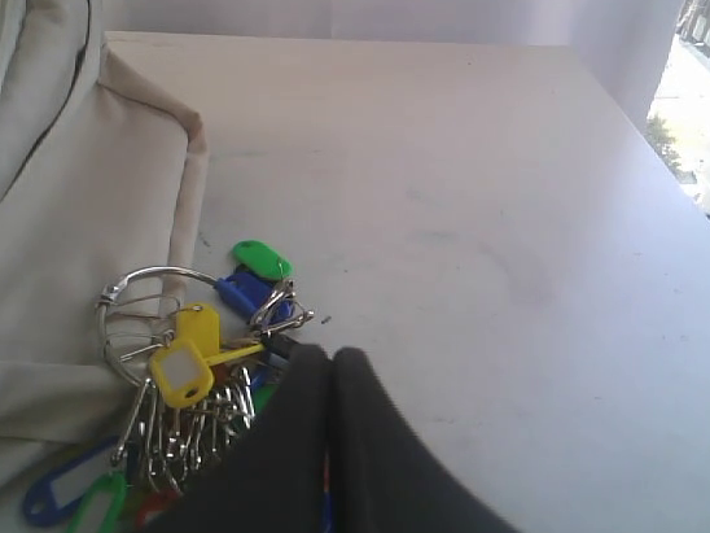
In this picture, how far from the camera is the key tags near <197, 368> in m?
~0.278m
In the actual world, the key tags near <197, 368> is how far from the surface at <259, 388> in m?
~0.041m
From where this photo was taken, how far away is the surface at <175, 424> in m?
~0.279m
